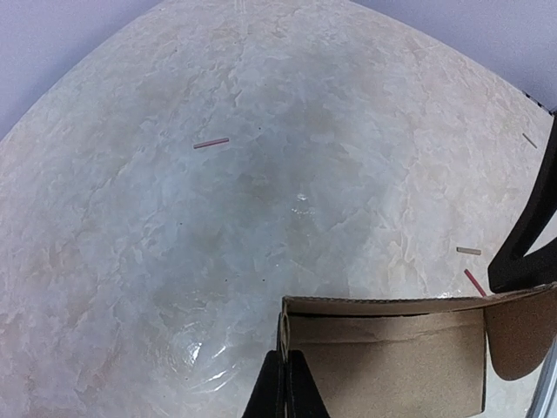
[INFO] camera depth of point (150, 111): 0.310 metres.
[INFO] point (504, 234) camera distance: 0.271 metres.
[INFO] point (273, 345) depth beyond point (455, 320): 0.093 metres.
[INFO] point (69, 152) vs point (531, 260) nearer camera: Point (531, 260).
[INFO] dist point (150, 111) to point (455, 320): 0.337 metres.
